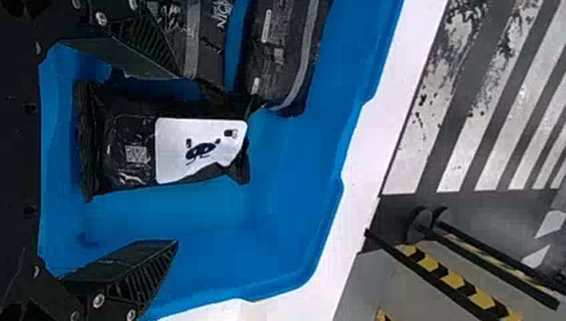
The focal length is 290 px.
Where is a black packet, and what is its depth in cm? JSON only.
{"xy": [283, 22], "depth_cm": 22.9}
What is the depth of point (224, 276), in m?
0.27
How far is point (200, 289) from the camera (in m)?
0.25
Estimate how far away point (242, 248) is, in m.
0.30
